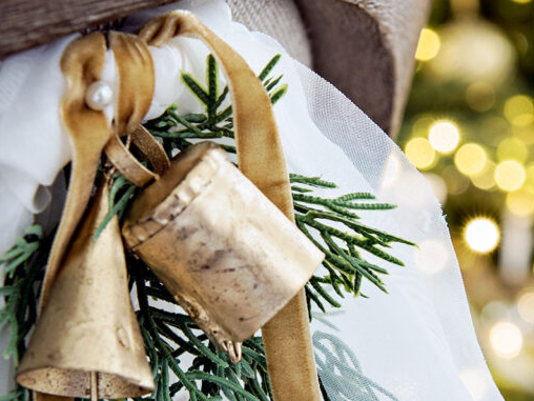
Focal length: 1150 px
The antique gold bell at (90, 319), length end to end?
78 millimetres
